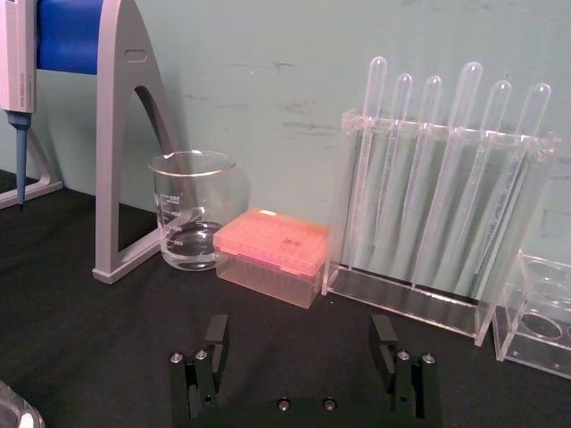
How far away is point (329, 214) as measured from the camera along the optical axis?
40.8cm

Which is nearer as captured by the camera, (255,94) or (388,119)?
(388,119)

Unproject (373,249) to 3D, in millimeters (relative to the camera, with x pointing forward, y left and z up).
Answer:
(392, -101, -39)

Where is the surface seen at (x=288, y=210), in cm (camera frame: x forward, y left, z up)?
(42.7, -0.7, 0.4)

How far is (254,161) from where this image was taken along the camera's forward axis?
0.422 metres

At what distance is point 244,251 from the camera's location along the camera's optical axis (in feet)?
1.162

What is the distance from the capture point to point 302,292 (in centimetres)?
34.2

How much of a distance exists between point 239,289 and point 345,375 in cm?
14.2

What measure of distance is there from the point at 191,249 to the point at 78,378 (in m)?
0.156

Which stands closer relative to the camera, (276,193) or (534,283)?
(534,283)

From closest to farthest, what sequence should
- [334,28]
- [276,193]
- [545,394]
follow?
[545,394]
[334,28]
[276,193]

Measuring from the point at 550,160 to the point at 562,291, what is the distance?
0.122 meters

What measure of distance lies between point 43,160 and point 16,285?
11.07 inches

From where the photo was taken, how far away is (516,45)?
0.910 feet

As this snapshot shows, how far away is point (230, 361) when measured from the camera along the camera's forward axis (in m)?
0.285

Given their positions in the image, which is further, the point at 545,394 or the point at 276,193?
the point at 276,193

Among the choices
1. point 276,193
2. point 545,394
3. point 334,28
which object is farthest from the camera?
point 276,193

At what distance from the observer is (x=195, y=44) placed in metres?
0.396

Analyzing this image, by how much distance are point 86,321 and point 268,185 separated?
0.772ft

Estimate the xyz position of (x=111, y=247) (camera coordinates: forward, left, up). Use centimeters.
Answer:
(36.1, 17.7, -3.4)

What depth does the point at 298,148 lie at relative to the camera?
1.287 feet

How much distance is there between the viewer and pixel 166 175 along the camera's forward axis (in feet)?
1.116

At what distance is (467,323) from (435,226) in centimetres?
9.7
